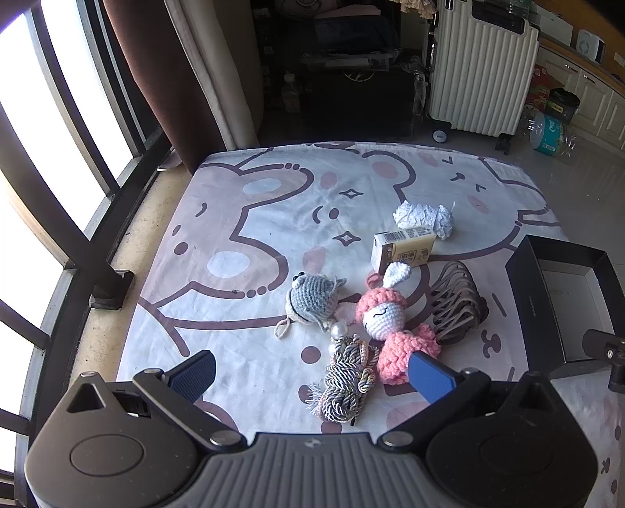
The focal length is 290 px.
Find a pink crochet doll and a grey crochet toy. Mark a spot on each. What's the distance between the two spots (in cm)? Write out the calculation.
Pink crochet doll: pixel (381, 309), depth ≈ 28.4 cm
Grey crochet toy: pixel (311, 297), depth ≈ 29.7 cm
Difference in the image plane ≈ 7.0 cm
Depth difference = 29.7 - 28.4 = 1.3 cm
Total distance = √(difference in the image plane² + depth difference²) = √(7.0² + 1.3²) = 7.1 cm
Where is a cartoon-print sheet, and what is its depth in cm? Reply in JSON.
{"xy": [259, 217], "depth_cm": 43.6}
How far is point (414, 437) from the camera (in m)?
0.059
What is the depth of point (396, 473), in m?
0.048
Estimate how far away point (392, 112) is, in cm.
74.5
